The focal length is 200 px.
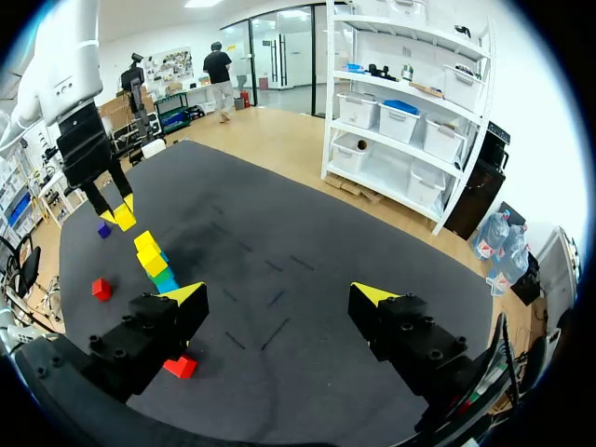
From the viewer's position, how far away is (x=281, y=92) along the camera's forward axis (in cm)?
326.5

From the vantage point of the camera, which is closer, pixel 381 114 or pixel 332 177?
pixel 381 114

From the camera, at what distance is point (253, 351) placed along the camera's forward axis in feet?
0.71

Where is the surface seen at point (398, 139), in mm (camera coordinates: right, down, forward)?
(759, -530, 1105)

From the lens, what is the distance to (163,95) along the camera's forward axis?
103.79 inches

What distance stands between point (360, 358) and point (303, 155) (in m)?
2.09

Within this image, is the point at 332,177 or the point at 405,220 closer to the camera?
the point at 405,220

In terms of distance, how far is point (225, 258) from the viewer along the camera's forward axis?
1.070 ft

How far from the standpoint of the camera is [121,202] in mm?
448

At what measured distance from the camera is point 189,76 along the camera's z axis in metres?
2.80

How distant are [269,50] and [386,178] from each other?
3.35 meters

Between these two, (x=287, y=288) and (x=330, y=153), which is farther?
(x=330, y=153)

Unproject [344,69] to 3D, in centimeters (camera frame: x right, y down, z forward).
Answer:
(40.9, -104.5, 105.7)

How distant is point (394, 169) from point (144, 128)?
3.00 m

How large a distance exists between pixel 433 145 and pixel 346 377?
1.35 metres

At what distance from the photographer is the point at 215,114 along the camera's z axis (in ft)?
11.51

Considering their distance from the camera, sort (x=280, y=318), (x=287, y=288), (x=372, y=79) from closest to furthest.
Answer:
(x=280, y=318) < (x=287, y=288) < (x=372, y=79)

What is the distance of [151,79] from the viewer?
226.2cm

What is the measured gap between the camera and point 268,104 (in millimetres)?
3567

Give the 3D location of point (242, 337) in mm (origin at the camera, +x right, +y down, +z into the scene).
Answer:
(-60, 165, 230)

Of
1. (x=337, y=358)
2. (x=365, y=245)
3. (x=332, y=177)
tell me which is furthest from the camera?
(x=332, y=177)

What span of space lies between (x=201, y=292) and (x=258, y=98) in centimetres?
438.7

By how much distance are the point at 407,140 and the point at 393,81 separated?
422 millimetres
